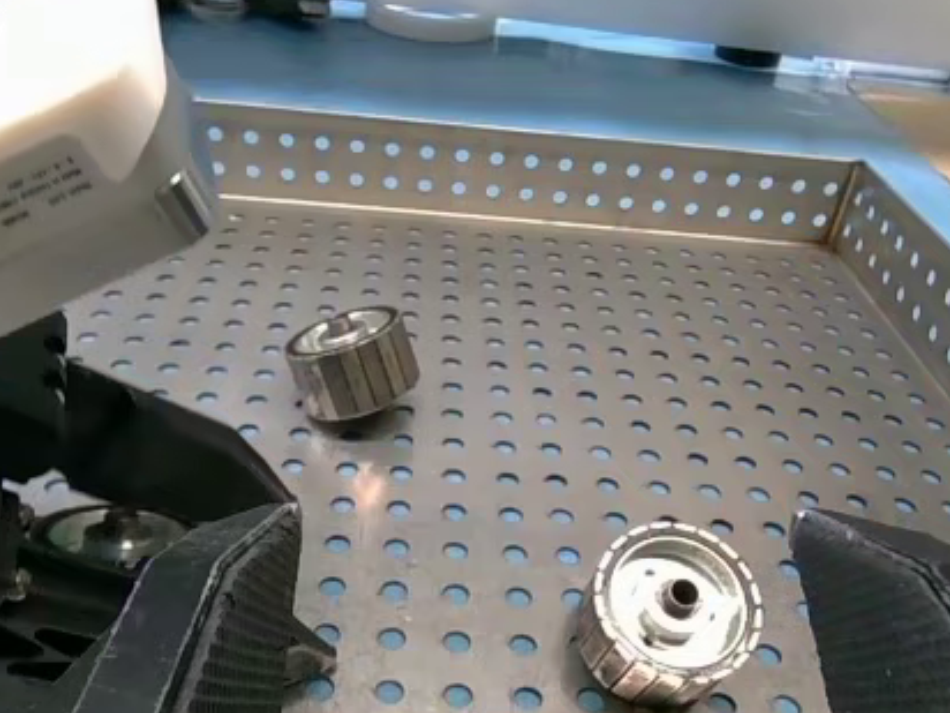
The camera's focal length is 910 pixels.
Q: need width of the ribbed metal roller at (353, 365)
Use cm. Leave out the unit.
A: 3.4
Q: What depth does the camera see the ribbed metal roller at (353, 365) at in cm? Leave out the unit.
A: 25.2
